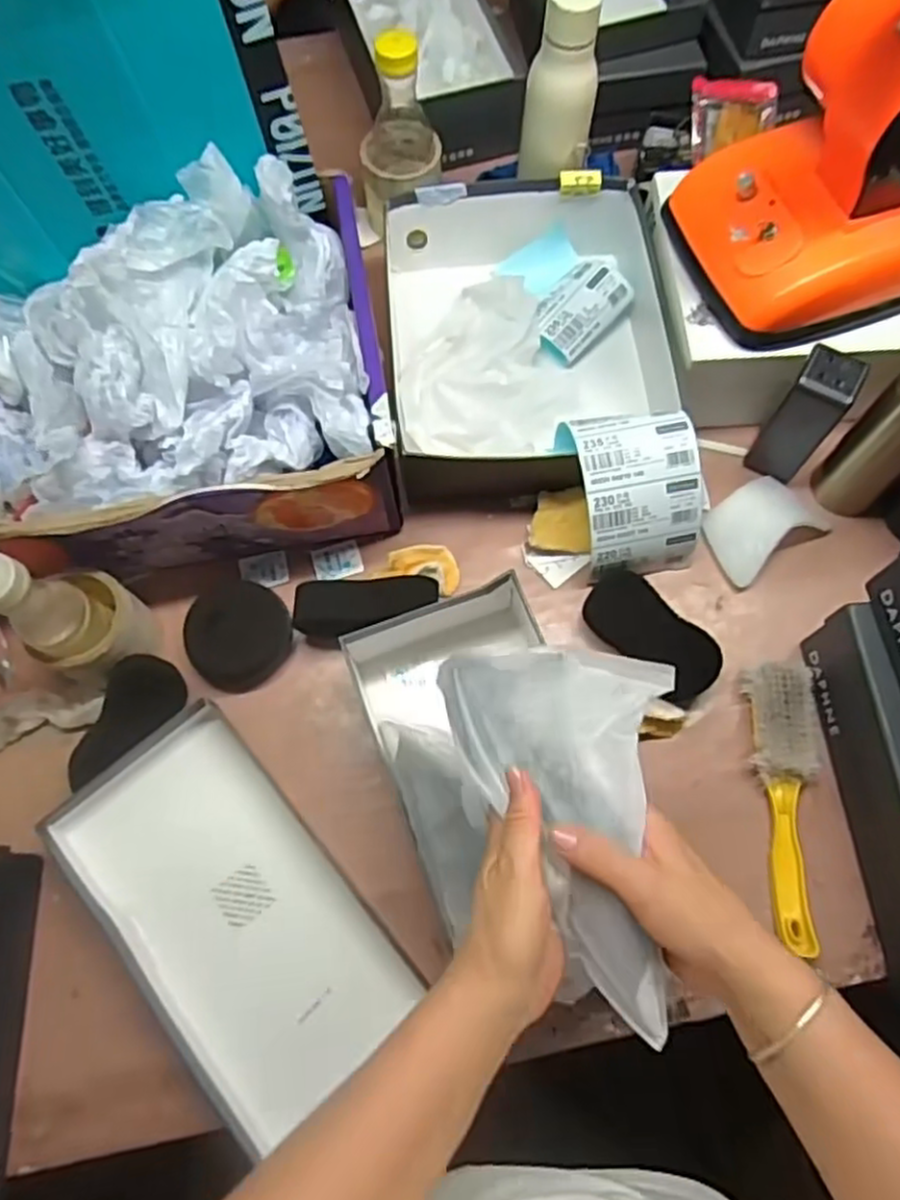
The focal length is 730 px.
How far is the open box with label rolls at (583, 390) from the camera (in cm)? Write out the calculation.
Edges: (533, 182), (533, 494)
True size parallel to the image plane ≈ 31.8 cm
Apparent size = 494 - 182 = 312 px
Distance = focal length * true size / apparent size = 730 * 31.8 / 312 = 74.4 cm
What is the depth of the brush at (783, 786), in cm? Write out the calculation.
Edges: (774, 663), (816, 961)
True size parallel to the image plane ≈ 24.5 cm
Apparent size = sqrt((816 - 774)^2 + (961 - 663)^2) = 301 px
Distance = focal length * true size / apparent size = 730 * 24.5 / 301 = 59.4 cm
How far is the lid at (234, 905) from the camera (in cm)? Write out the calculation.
Edges: (111, 767), (343, 1082)
True size parallel to the image plane ≈ 31.1 cm
Apparent size = sqrt((343 - 111)^2 + (1082 - 767)^2) = 391 px
Distance = focal length * true size / apparent size = 730 * 31.1 / 391 = 58.1 cm
